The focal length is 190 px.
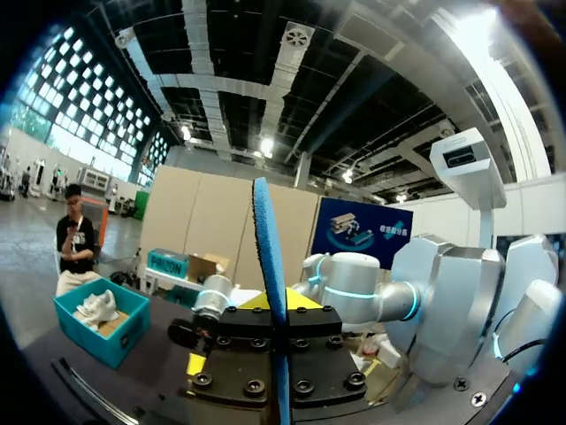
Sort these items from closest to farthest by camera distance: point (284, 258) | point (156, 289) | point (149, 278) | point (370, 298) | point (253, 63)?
point (370, 298) → point (149, 278) → point (156, 289) → point (284, 258) → point (253, 63)

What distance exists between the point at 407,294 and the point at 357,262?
0.736 ft

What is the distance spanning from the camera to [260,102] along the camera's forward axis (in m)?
5.22

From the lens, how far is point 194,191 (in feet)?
7.54

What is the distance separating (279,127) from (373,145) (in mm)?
3436

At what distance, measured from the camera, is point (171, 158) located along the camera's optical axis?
787.6 centimetres

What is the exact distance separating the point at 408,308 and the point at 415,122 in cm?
565.4

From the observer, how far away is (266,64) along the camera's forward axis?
353.5cm

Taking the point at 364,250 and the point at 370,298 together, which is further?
the point at 364,250

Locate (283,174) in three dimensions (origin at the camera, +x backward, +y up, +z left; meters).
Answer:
(-8.322, 1.902, -0.087)

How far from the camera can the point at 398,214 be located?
1.65 metres

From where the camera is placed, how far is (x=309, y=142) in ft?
22.41

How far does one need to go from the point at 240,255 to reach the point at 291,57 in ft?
13.12

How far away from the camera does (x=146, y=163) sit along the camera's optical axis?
6662mm

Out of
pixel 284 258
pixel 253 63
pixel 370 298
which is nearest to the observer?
pixel 370 298

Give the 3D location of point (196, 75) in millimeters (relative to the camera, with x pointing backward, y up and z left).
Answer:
(-3711, 3941, 2366)

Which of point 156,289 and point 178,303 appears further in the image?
point 156,289

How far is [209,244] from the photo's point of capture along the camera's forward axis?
7.377ft

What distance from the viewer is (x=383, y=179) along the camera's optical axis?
22.389ft

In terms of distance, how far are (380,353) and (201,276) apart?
7.509 feet

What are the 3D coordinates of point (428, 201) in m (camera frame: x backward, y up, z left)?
(-2.457, 0.265, -2.501)

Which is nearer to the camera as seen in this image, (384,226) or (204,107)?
(384,226)

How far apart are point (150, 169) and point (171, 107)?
3.14 metres
